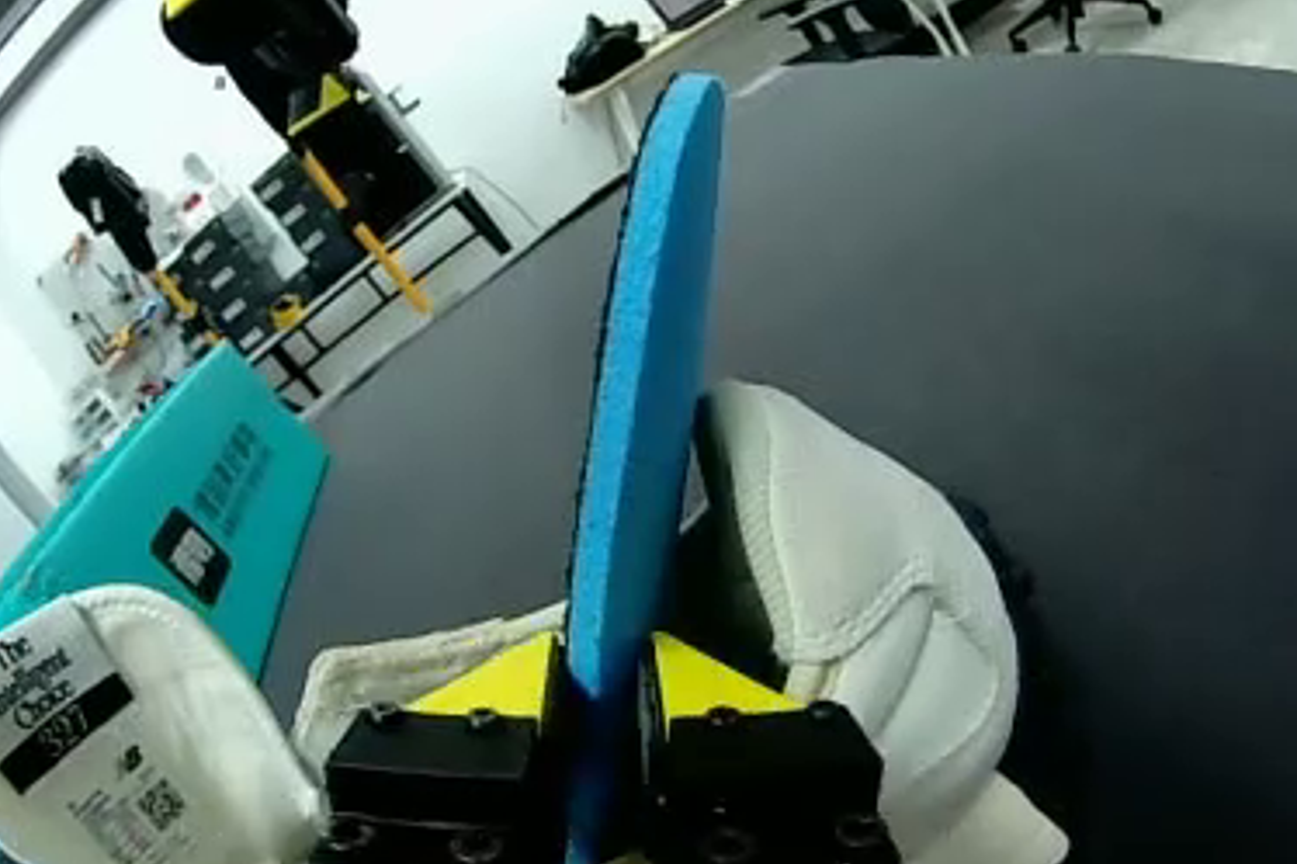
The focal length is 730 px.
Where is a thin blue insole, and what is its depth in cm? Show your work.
Position in the image: (646, 324)
Endpoints: (585, 472), (685, 485)
Apparent size = sqrt((685 - 585)**2 + (485 - 472)**2) = 101 px
Real size ~ 1.5 cm
Depth = focal length * real size / apparent size = 730 * 1.5 / 101 = 10.8 cm
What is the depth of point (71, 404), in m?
2.93
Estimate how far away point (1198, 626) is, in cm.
12.9
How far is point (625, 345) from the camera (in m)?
0.11
